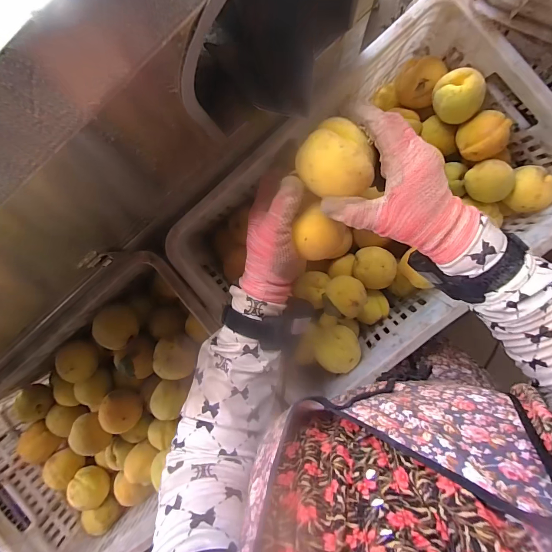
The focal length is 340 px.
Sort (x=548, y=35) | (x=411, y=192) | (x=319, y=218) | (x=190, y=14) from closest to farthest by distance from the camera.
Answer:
(x=190, y=14) < (x=411, y=192) < (x=319, y=218) < (x=548, y=35)

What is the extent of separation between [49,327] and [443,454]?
20.70 inches

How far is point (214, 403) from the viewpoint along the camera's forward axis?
0.35 metres

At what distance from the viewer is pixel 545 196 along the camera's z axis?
50.7cm

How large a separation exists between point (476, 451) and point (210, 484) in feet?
0.72

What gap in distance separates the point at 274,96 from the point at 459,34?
305mm

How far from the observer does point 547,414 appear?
24.2cm

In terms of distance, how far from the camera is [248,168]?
0.47 m

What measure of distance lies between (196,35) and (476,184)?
44.2 centimetres

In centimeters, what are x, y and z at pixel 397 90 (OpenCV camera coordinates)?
(20.0, -30.8, 54.3)

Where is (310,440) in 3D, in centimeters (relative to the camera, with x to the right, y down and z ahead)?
(2.8, 13.5, 28.7)

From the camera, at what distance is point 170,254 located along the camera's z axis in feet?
1.59

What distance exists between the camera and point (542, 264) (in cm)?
30.7

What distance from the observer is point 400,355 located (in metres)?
0.48

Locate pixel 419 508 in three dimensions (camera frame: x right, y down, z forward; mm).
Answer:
(89, 144, 221)

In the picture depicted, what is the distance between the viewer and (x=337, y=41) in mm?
366

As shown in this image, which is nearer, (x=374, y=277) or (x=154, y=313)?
(x=374, y=277)

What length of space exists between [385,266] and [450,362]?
7.27 inches

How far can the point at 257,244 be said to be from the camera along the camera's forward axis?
331mm

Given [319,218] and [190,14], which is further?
[319,218]

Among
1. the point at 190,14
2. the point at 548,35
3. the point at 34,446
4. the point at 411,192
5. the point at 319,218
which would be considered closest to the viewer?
the point at 190,14
